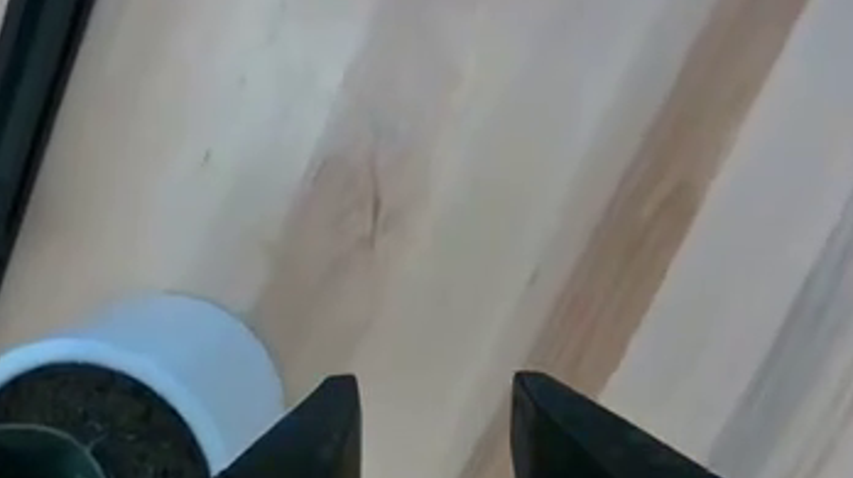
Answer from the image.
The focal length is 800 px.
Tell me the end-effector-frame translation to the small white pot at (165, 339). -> left 7.5 cm, down 5.4 cm, forward 14.3 cm
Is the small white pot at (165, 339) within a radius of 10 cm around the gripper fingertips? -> no
